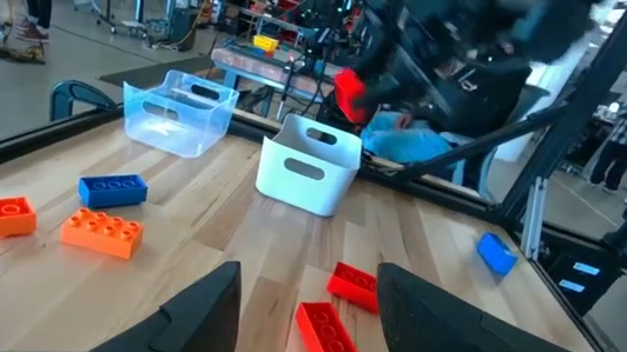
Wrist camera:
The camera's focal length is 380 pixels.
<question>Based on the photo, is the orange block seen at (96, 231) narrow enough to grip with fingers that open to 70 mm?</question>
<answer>Yes</answer>
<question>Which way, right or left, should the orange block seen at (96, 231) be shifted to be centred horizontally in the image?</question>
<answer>right</answer>
